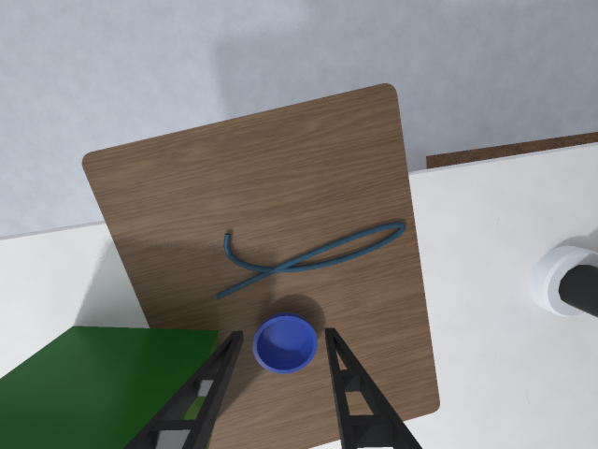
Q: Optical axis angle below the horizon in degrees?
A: 78
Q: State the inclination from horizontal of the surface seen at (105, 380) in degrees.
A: 90
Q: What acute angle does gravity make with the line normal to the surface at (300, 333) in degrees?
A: 1
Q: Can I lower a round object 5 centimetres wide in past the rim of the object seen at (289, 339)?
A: Yes.
